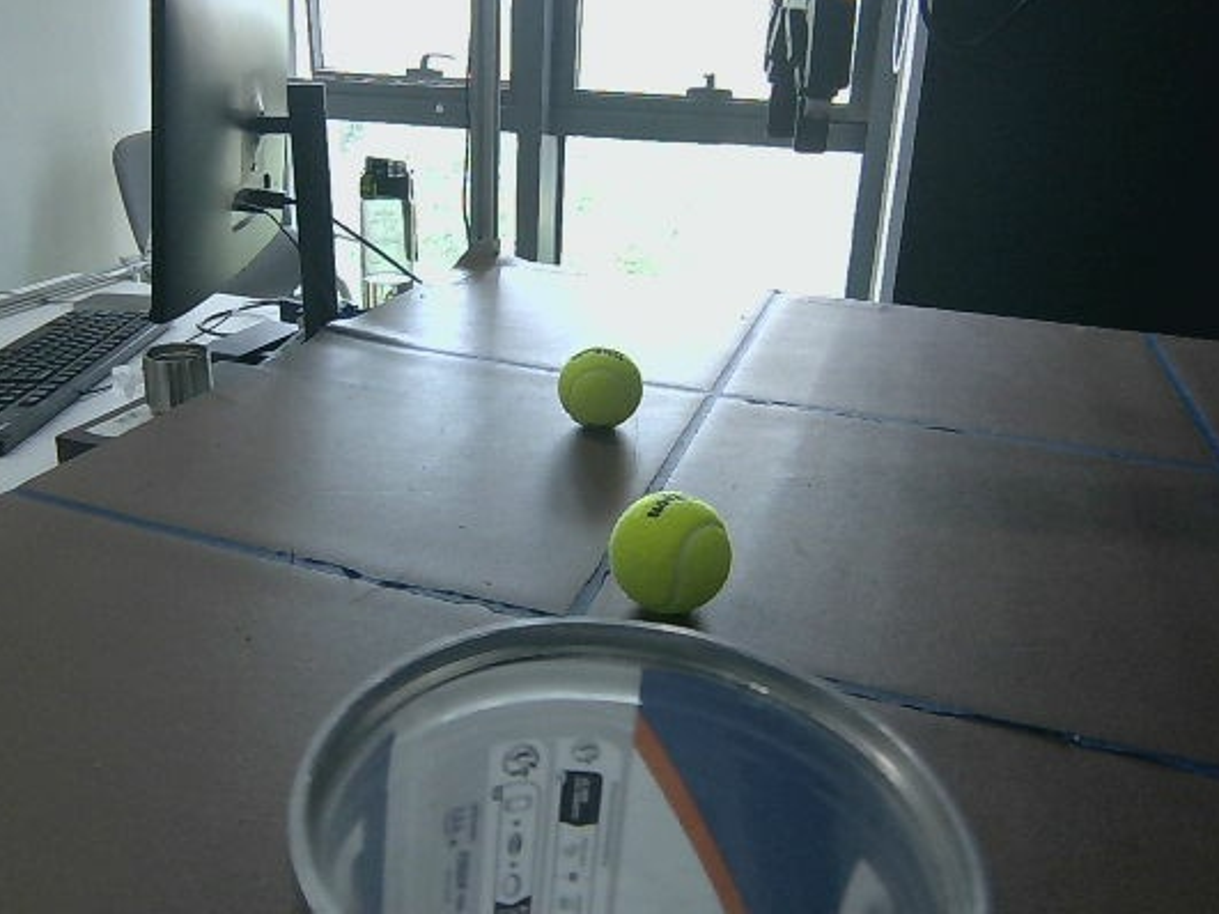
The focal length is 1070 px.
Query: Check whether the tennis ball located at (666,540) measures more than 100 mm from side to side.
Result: no
